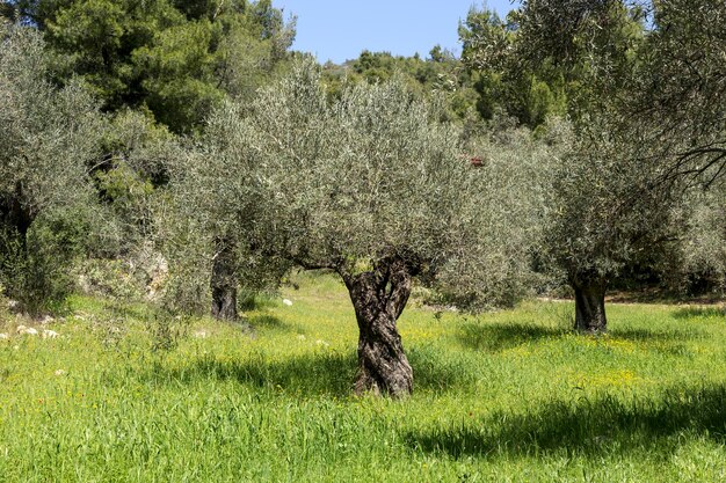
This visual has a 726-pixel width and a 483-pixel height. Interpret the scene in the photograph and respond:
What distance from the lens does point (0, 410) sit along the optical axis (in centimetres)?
873

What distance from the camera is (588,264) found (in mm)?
17812

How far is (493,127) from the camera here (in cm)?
5272

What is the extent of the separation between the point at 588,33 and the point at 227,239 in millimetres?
6207

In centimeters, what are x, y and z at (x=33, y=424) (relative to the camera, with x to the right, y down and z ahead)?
(-398, 221, 780)

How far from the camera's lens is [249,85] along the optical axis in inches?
1363

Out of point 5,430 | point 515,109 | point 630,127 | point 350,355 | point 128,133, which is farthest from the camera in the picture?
point 515,109

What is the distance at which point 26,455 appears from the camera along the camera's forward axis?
669cm

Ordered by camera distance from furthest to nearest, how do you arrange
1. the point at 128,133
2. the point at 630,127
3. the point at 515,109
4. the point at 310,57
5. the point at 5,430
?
the point at 515,109 > the point at 128,133 > the point at 310,57 > the point at 630,127 > the point at 5,430

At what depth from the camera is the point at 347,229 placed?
31.8 feet

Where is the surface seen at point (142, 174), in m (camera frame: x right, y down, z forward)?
(-9.26, -2.82, 27.09)

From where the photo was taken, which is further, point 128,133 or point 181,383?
point 128,133

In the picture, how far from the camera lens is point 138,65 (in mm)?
27547

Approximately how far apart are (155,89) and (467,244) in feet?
70.1

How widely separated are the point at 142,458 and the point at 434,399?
205 inches

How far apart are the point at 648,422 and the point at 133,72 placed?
25.7 m

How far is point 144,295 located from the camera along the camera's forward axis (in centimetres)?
1048

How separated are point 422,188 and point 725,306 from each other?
927 inches

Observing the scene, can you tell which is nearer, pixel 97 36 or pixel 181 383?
pixel 181 383

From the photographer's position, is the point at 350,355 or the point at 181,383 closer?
the point at 181,383

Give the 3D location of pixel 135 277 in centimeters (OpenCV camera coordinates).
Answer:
(-372, 59, 1054)

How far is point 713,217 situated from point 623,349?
32.2ft

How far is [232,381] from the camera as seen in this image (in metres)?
10.5
